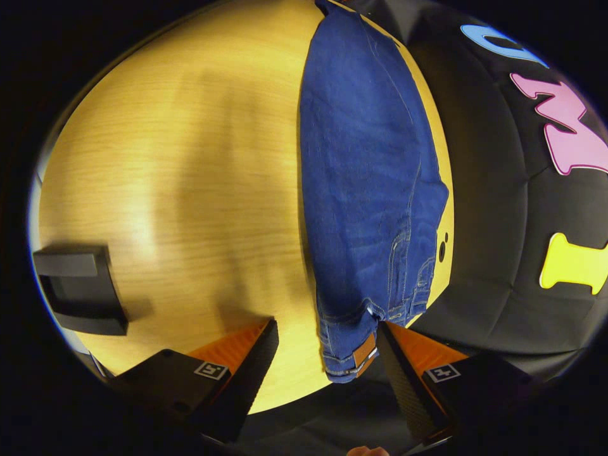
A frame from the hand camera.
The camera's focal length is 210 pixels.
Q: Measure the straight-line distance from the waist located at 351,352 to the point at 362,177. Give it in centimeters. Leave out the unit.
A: 18.3
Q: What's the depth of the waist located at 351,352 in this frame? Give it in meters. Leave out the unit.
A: 0.146
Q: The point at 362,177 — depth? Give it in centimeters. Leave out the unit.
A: 17.5
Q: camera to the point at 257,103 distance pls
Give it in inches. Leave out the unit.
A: 4.7
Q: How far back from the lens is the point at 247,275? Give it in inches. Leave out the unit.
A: 4.9
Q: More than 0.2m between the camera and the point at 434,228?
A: yep
